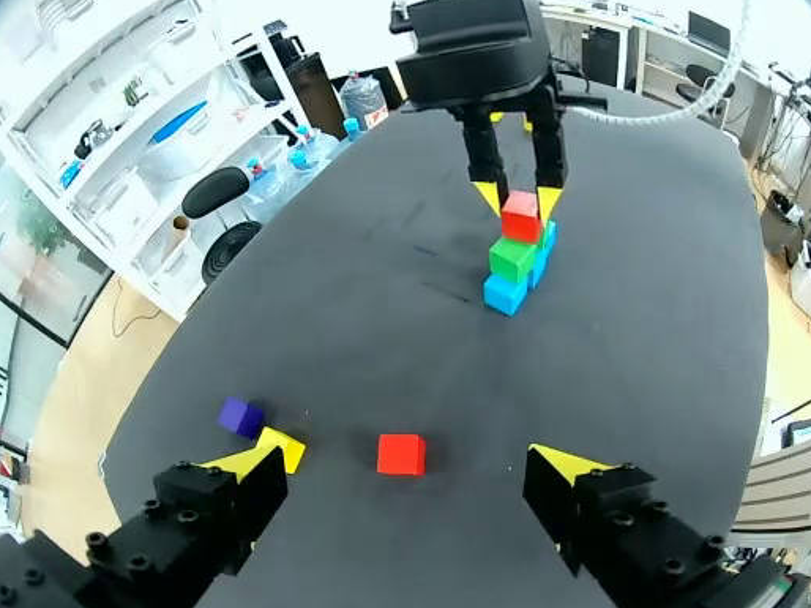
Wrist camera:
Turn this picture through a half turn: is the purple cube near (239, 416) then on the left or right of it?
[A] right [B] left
A
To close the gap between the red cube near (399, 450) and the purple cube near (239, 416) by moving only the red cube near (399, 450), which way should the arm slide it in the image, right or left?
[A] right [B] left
B
